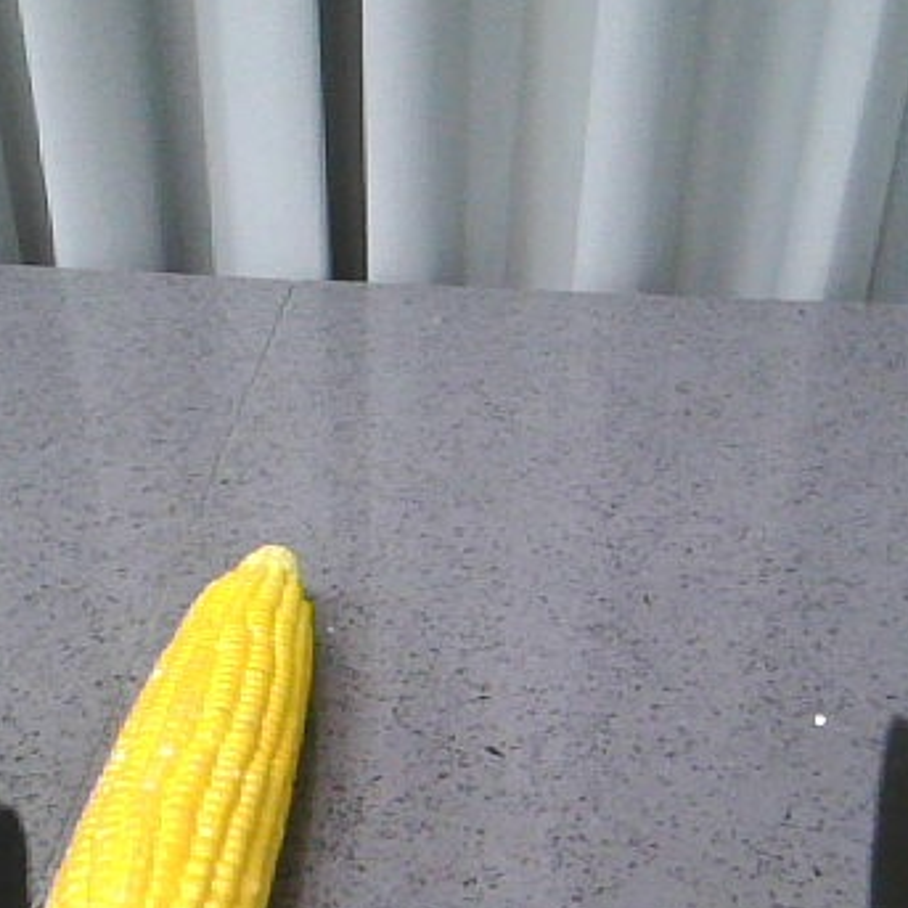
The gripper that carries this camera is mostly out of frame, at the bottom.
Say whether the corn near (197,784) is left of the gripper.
Yes.

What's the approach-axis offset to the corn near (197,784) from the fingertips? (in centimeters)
Looks like 18.6 cm.

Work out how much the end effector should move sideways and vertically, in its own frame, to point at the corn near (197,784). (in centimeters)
It's 6.4 cm to the left and 10.9 cm down in the gripper's frame.

